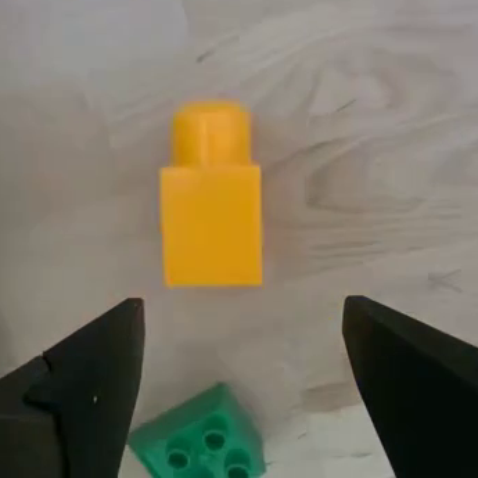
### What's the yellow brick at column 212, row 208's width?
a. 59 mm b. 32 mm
b

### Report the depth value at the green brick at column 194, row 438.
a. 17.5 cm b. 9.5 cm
a

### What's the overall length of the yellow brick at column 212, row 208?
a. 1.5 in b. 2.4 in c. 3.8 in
b

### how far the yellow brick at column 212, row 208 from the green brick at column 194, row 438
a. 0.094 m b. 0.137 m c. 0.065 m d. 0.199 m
a

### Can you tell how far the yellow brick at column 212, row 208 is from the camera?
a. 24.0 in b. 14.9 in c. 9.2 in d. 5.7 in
d

